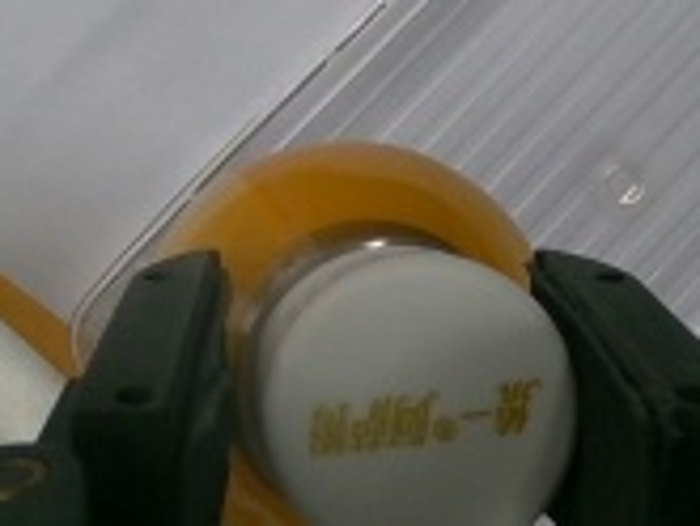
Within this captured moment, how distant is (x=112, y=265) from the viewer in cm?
24.2

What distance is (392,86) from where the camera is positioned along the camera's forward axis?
0.255m

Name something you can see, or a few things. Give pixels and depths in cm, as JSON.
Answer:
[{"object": "white cap", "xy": [409, 405], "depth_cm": 8.8}]

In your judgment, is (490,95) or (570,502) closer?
(570,502)

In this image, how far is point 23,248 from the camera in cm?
23.9

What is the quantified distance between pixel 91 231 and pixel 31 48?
51 millimetres

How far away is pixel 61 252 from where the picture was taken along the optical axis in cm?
24.1

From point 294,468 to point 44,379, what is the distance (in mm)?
97

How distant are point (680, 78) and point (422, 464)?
213mm

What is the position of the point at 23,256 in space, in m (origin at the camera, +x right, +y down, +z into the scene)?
(-0.087, -0.002, 0.239)

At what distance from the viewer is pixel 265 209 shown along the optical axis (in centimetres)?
12.2

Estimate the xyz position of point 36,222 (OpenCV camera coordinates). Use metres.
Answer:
(-0.084, -0.011, 0.239)

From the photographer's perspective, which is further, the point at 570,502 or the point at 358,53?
the point at 358,53

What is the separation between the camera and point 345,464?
0.088 m

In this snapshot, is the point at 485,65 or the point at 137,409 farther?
the point at 485,65

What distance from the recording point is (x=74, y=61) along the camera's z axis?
0.790 feet

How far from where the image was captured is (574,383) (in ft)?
0.302

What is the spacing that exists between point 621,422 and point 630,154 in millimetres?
198
